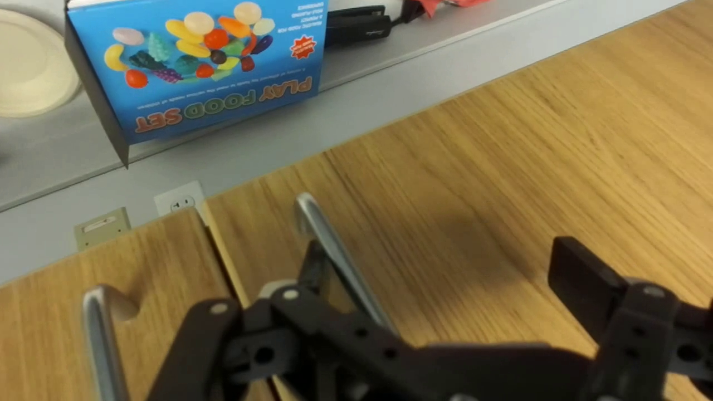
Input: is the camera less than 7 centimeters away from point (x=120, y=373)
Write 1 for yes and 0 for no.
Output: 0
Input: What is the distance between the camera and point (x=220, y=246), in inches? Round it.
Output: 7 inches
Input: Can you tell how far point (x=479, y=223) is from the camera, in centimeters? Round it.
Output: 18 centimeters
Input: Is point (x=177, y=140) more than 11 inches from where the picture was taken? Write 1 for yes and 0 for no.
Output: 1
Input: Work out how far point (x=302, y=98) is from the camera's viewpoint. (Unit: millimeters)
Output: 648 millimeters
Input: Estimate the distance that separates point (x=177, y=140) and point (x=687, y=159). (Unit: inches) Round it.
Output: 26 inches
